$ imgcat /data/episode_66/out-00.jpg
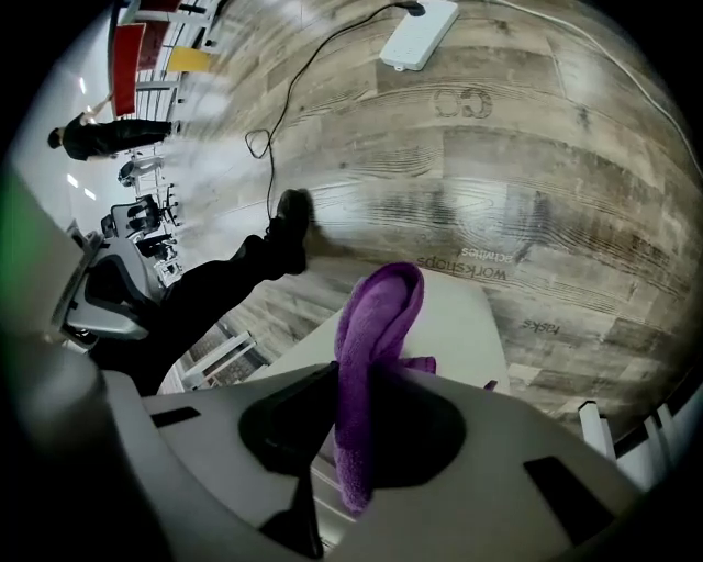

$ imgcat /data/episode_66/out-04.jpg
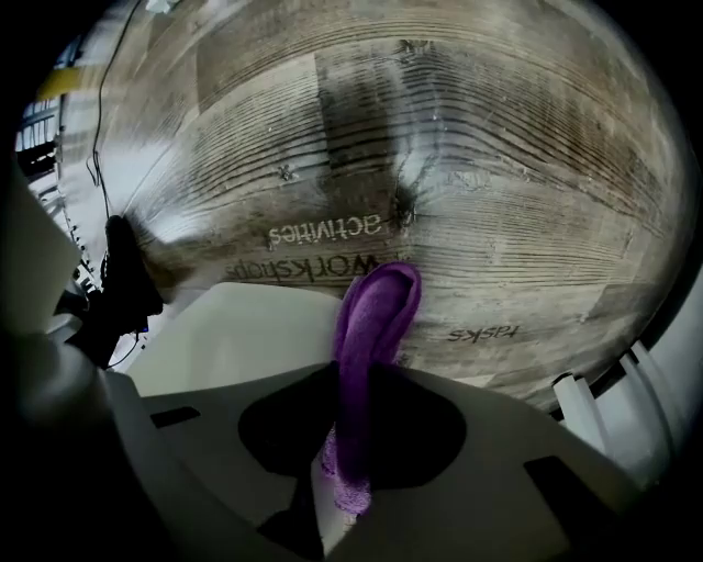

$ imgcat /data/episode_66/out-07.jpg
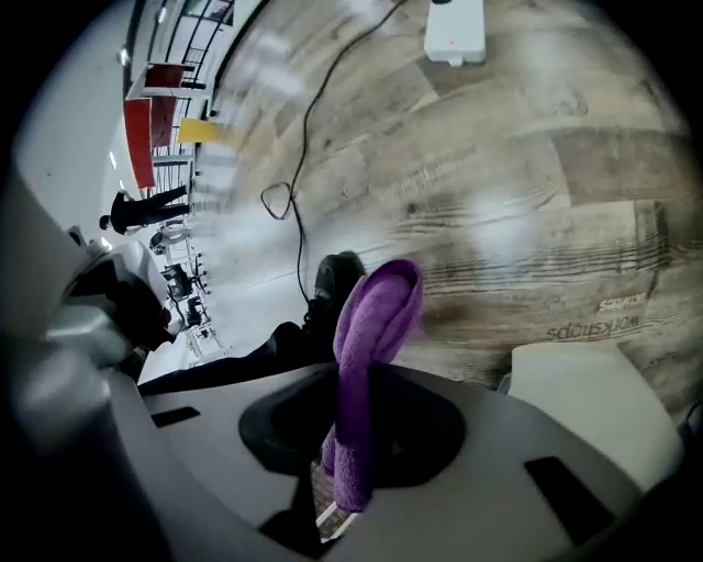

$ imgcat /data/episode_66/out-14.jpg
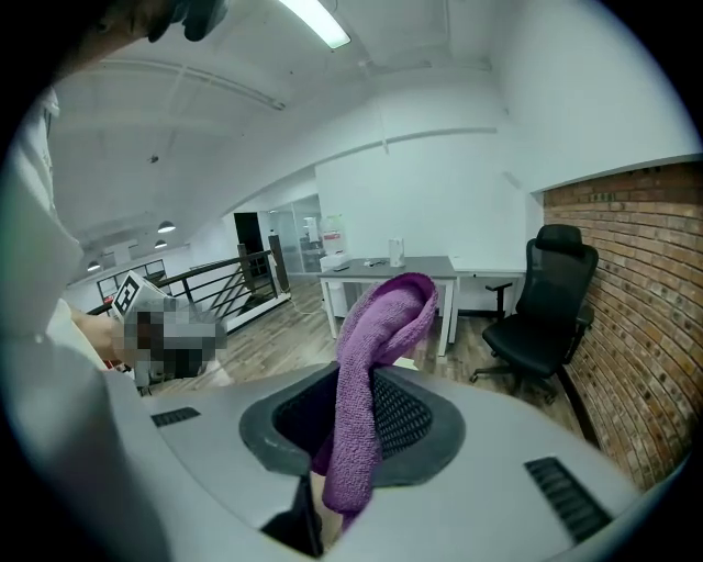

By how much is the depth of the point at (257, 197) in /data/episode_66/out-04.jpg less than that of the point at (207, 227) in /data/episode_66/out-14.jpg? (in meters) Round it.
3.37
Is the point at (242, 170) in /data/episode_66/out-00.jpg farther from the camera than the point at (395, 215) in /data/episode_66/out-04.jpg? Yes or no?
Yes
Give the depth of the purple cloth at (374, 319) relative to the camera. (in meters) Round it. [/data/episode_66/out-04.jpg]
0.10
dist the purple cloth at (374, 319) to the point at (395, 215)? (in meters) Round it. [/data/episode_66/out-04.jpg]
0.08
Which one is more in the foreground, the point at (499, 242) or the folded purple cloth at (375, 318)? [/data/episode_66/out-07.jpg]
folded purple cloth at (375, 318)
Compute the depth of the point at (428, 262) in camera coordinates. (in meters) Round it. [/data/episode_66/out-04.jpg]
0.13
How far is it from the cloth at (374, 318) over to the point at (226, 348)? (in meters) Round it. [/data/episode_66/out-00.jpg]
1.75
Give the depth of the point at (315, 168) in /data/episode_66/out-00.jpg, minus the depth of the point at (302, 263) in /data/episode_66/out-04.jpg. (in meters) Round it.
0.23
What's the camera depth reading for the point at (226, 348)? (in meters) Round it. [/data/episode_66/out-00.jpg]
1.25
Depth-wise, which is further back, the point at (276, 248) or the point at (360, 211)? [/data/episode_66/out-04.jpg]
point at (276, 248)
